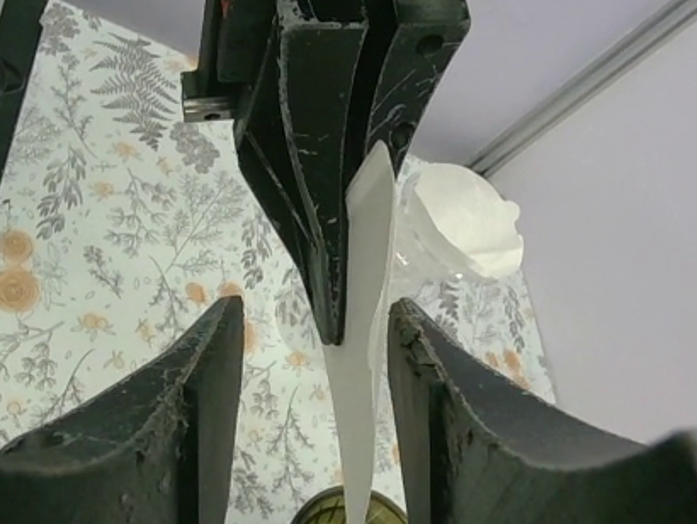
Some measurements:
- the spot at column 366, row 182 depth value: 20.3 cm
- the spot at column 242, row 45 camera range: 18.2 cm
- depth at the spot at column 464, row 283: 89.2 cm
- the spot at column 220, row 342 z distance from camera: 11.6 cm
- distance the spot at column 366, row 182 to the spot at column 220, row 342: 9.8 cm
